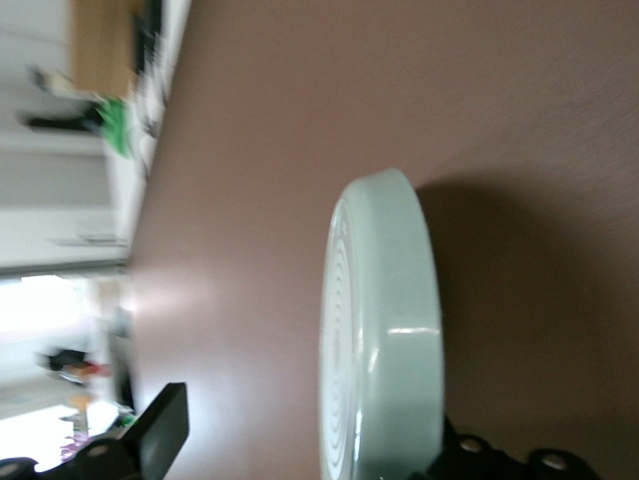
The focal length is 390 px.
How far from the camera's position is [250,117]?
40.7cm

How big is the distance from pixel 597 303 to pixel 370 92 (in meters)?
0.177

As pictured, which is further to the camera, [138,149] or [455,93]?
[138,149]

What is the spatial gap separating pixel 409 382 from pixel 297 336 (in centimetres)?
25.1

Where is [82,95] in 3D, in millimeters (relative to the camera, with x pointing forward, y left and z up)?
(925, 562, 342)

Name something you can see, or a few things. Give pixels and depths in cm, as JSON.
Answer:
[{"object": "green plate", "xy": [385, 300], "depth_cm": 11.3}]

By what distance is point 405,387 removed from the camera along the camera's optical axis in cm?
10.8

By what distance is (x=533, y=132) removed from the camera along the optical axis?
0.169 metres

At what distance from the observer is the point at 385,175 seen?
148 mm

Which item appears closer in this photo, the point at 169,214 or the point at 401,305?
the point at 401,305

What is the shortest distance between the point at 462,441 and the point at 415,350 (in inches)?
1.10

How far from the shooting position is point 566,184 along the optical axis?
159 mm

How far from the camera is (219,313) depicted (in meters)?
0.514

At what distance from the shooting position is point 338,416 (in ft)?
0.571

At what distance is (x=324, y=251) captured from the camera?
308mm

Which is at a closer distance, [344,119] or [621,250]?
[621,250]

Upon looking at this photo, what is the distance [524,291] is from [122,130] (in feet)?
3.706

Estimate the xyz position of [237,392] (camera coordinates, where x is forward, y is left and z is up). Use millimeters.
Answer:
(477, 101, -187)
